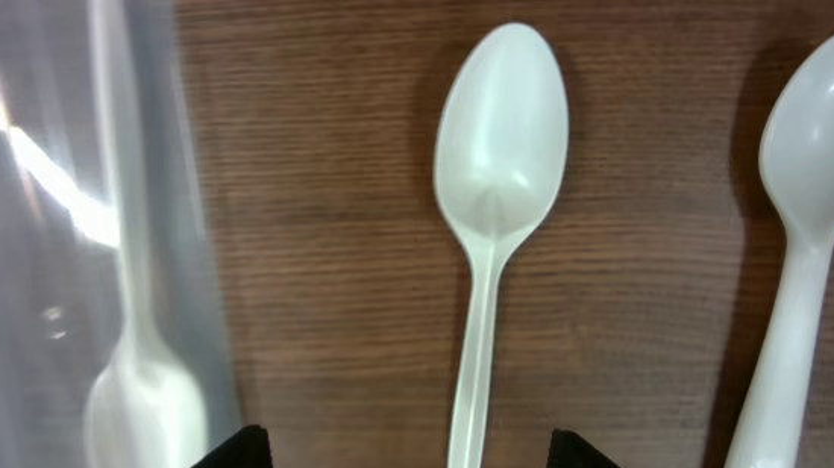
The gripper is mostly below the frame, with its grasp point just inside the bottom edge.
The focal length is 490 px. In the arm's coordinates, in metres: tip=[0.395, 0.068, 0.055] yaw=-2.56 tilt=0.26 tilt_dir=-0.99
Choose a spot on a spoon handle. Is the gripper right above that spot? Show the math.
Spoon handle: pixel (761, 461)
Spot straight below the gripper: (408, 344)
Error right in the picture ~ 0.113 m
Error up in the picture ~ -0.035 m
Picture right, in the arm's axes = (cos(yaw), sin(yaw)) = (cos(-2.56), sin(-2.56)) = (-0.836, -0.549)
Picture up, in the arm's axes = (-sin(yaw), cos(yaw)) = (0.549, -0.836)
Move = error right * picture right + error up * picture up = 0.113 * (-0.836, -0.549) + (-0.035) * (0.549, -0.836) = (-0.114, -0.033) m
New position = tip + move = (0.395, 0.068) + (-0.114, -0.033) = (0.281, 0.035) m
Distance to move = sqrt((-0.114)**2 + (-0.033)**2) = 0.119 m
Lined up (within 0.02 m)? 0.119 >= 0.02, so no
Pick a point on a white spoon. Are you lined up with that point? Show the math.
White spoon: pixel (828, 118)
Spot straight below the gripper: (408, 344)
Error right in the picture ~ 0.116 m
Error up in the picture ~ 0.070 m
Picture right, in the arm's axes = (cos(yaw), sin(yaw)) = (cos(-2.56), sin(-2.56)) = (-0.836, -0.549)
Picture up, in the arm's axes = (-sin(yaw), cos(yaw)) = (0.549, -0.836)
Move = error right * picture right + error up * picture up = 0.116 * (-0.836, -0.549) + 0.070 * (0.549, -0.836) = (-0.059, -0.122) m
New position = tip + move = (0.395, 0.068) + (-0.059, -0.122) = (0.336, -0.054) m
Distance to move = sqrt((-0.059)**2 + (-0.122)**2) = 0.136 m
Lined up (within 0.02 m)? 0.136 >= 0.02, so no
